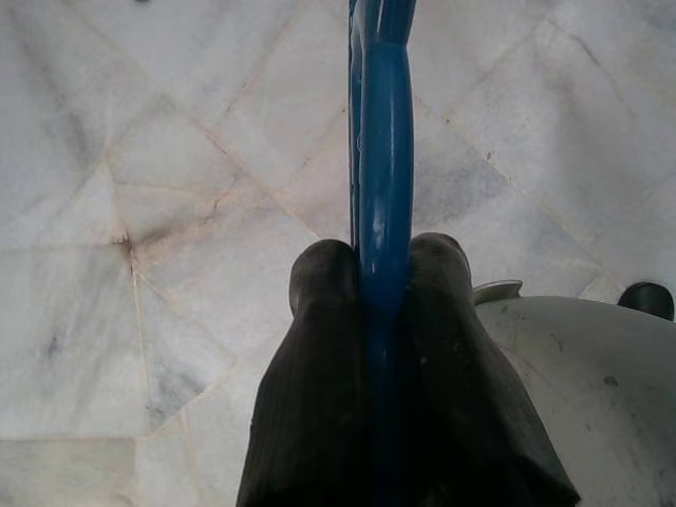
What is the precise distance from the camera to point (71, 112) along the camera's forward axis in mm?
650

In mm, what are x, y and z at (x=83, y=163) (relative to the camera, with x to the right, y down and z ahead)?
(-392, -142, 648)

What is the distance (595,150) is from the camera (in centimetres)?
55.8

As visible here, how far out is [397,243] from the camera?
0.239ft

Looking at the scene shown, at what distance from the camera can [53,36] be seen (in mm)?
650

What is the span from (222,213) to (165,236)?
0.322 feet

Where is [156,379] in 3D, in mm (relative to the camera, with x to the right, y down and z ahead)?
(-286, 195, 663)

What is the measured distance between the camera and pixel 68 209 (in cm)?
66.4

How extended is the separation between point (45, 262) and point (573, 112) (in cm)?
81.8

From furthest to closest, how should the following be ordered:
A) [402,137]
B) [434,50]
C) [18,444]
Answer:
[18,444]
[434,50]
[402,137]

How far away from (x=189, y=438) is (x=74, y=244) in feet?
1.172

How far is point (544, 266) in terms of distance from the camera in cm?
59.4

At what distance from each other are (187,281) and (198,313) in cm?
5.1

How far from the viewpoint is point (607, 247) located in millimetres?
581

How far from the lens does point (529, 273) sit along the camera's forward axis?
59.6cm

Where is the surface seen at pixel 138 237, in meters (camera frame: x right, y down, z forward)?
(-0.312, -0.029, 0.659)

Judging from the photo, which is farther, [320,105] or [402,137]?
[320,105]

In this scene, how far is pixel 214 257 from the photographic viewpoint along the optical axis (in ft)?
2.124

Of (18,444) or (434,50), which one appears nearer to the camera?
(434,50)

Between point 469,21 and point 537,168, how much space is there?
22.2 centimetres

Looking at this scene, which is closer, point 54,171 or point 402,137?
point 402,137

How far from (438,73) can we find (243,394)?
0.547m

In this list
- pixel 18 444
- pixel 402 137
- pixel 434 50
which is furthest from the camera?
pixel 18 444
